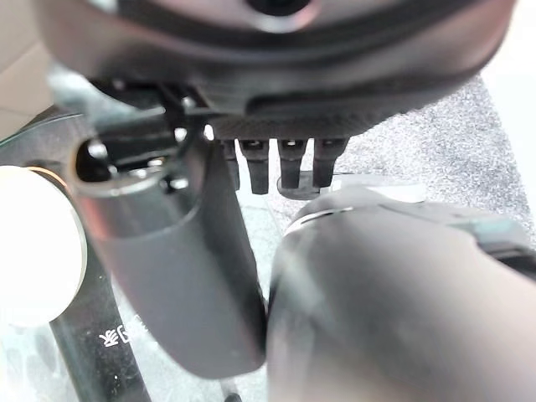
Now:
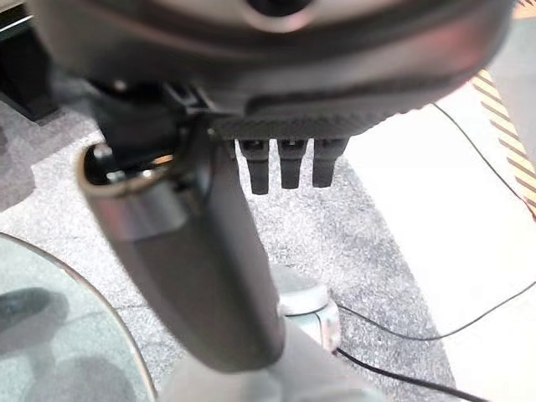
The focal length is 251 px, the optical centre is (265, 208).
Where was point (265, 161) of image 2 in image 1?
on the gripper
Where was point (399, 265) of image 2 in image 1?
[515, 195]
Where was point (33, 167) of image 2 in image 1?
hidden
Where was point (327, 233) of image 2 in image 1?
[432, 154]
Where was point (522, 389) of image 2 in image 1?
out of view
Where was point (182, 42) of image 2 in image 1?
on the gripper
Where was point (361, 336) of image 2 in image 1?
hidden
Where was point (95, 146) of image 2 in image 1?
on the gripper
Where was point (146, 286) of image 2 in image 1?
on the gripper
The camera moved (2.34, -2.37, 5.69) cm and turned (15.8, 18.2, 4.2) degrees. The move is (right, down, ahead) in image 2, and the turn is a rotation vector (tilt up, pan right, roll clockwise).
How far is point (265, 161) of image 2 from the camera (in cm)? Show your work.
Match in image 1: it moves with the camera, so can't triangulate
Estimated depth: about 13.5 cm
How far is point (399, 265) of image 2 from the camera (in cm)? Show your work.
Match in image 1: (515, 195)
Lens distortion: small
With the camera's turn undone = (515, 195) rotated by (-15.8, -18.2, -4.2) degrees = (394, 249)
Shift in y = 249 - 265 = -16 px
Pixels from centre = 249 - 208 = 41 px
Depth = (focal length * move down - pixels from centre * move ahead) / shift = (251 * (-2.37) - 41 * 5.69) / (-16) = (-594.87 - 233.29) / (-16) = -828.16 / (-16) = 51.8 cm
